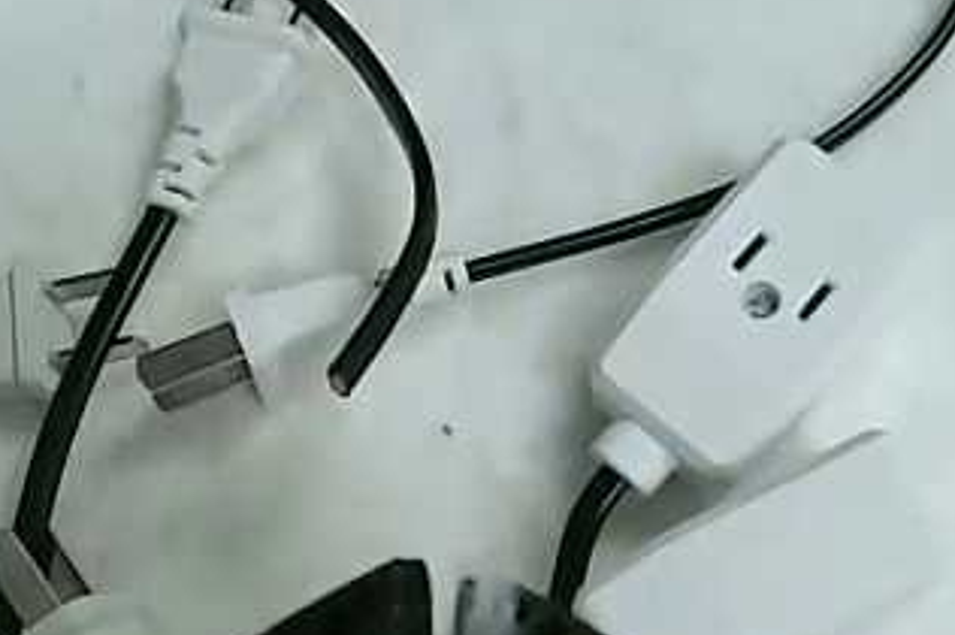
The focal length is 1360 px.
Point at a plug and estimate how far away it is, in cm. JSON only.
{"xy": [760, 306], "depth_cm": 20.5}
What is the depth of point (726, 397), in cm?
19.9
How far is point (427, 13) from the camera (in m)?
0.250
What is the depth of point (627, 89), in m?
0.240
